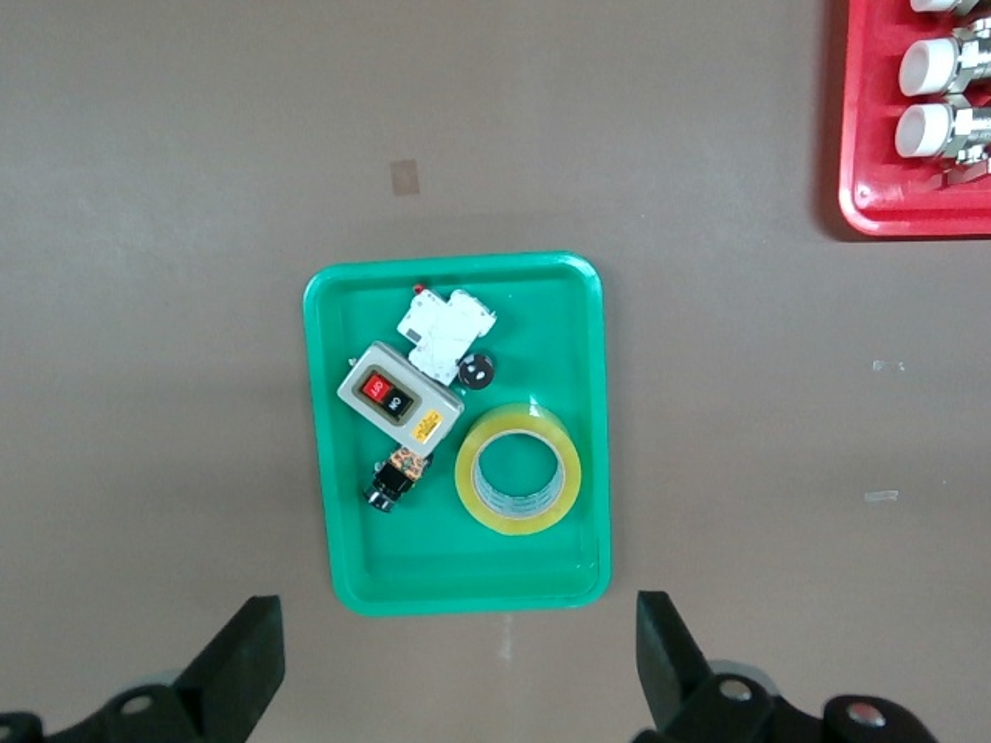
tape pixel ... [521, 466]
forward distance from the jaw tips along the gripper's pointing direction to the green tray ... 40.7 centimeters
